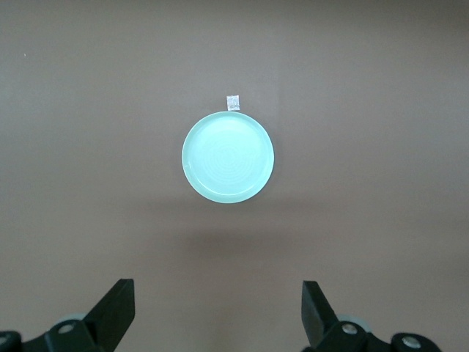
The estimated width of the plate at 227,148 is 187 millimetres.
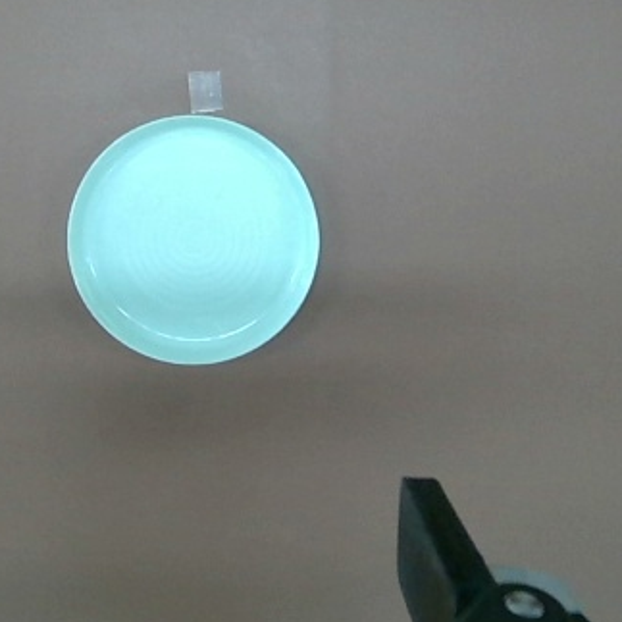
The estimated width of the green plate at 193,230 is 186 millimetres.
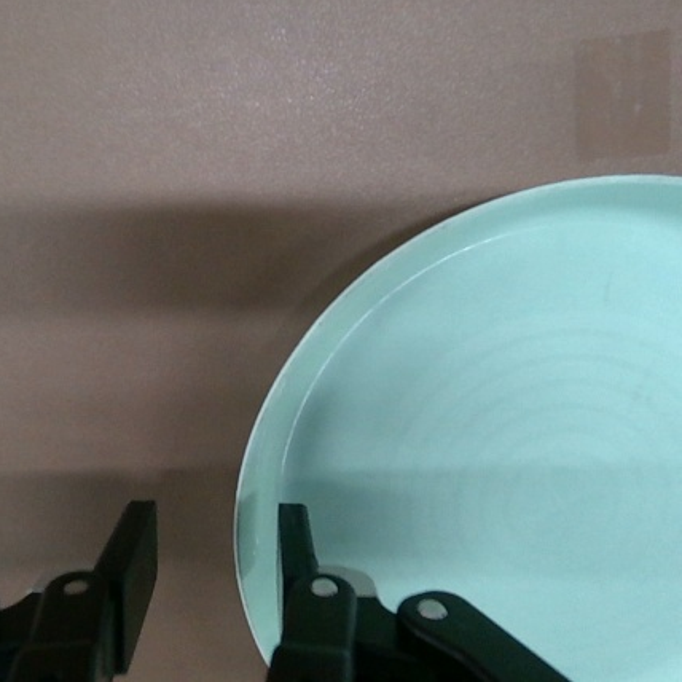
The estimated width of the small square at 622,72 is 24 millimetres.
